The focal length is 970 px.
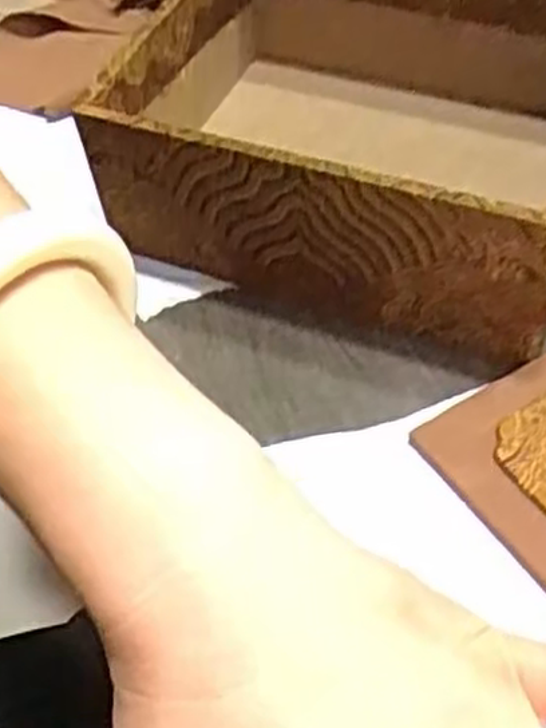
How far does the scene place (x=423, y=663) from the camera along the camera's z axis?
219 millimetres

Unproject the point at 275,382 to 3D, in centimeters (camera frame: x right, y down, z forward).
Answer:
(0.1, 0.7, 35.3)

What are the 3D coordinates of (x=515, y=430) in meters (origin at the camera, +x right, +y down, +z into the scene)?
(0.080, 0.022, 0.320)

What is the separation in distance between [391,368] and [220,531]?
158mm

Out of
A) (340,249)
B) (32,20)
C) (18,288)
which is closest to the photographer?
(18,288)

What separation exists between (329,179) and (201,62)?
0.132 m

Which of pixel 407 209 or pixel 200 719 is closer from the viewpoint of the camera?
pixel 200 719

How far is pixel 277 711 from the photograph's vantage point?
205 millimetres

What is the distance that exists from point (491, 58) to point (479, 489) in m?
0.200

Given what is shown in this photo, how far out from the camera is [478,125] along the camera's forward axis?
0.421 m

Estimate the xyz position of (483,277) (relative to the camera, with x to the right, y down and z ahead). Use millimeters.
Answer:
(69, -28, 323)

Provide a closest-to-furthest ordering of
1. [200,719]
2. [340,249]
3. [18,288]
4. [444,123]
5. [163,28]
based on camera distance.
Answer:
1. [200,719]
2. [18,288]
3. [340,249]
4. [163,28]
5. [444,123]

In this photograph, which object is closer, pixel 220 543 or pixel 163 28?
pixel 220 543

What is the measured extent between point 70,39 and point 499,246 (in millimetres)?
269

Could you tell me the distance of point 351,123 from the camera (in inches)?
17.25

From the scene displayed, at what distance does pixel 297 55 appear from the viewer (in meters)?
0.447

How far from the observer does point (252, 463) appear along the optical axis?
22.8 centimetres

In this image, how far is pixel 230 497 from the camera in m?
0.220

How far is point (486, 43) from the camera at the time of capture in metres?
0.414

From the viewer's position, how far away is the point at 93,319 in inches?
9.43

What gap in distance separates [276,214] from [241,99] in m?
0.127

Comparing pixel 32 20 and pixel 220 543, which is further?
pixel 32 20

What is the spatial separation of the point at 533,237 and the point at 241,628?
0.160m
